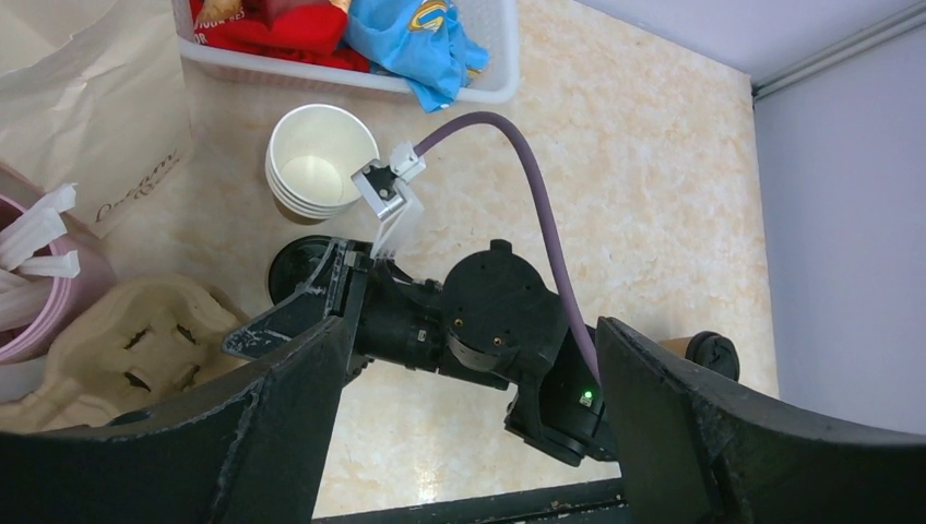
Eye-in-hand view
my fingertips and the paper bag seen at (87, 98), less than 60 cm apart? Answer: Yes.
